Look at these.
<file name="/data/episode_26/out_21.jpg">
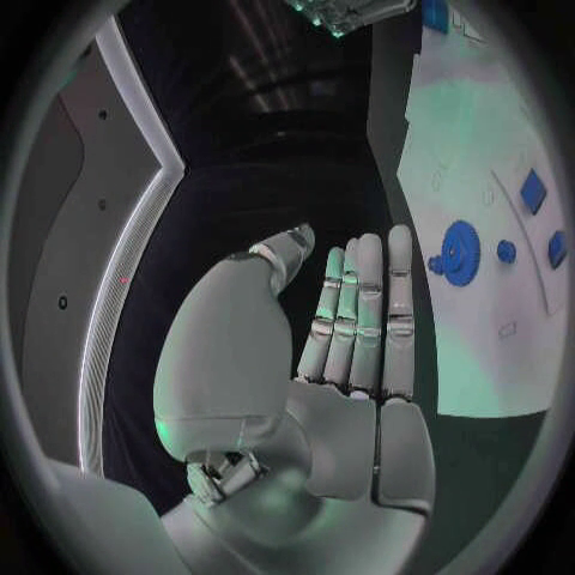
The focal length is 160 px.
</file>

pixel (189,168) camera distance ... 1223mm
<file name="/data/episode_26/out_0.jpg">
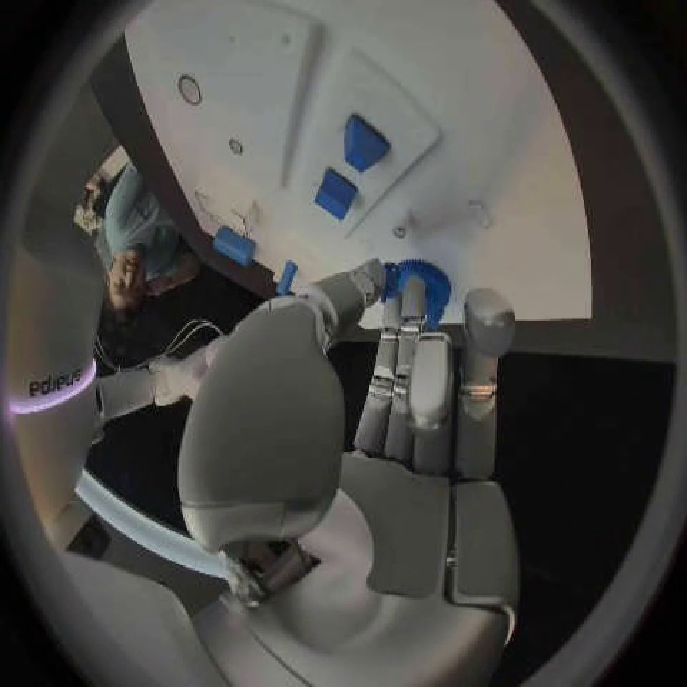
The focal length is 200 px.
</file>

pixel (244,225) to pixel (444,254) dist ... 201mm
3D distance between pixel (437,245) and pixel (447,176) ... 50mm
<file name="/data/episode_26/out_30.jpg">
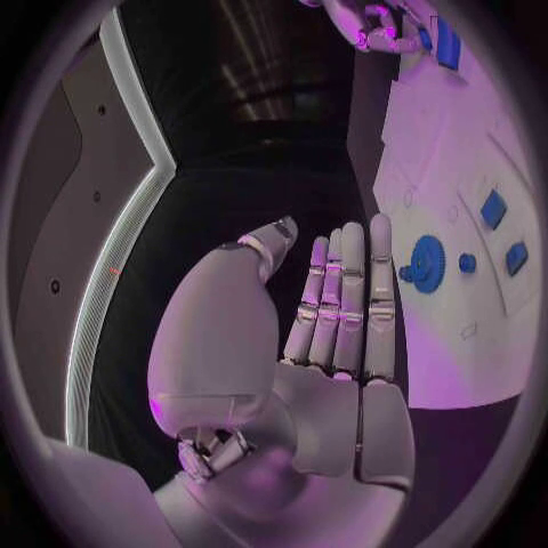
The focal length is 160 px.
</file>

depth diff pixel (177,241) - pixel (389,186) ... 589mm
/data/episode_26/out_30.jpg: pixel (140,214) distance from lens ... 936mm
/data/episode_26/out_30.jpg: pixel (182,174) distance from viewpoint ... 1184mm
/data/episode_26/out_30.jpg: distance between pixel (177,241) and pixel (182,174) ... 740mm
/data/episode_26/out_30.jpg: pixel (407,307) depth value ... 189mm
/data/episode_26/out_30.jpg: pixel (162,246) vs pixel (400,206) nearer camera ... pixel (400,206)
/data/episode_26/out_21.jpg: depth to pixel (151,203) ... 937mm
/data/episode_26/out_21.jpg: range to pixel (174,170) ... 1073mm
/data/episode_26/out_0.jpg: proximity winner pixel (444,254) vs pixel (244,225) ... pixel (444,254)
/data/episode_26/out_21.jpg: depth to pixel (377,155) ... 461mm
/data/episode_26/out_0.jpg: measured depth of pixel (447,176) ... 83mm
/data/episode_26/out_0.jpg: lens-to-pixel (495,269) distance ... 118mm
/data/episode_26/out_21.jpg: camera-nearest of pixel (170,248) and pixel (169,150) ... pixel (170,248)
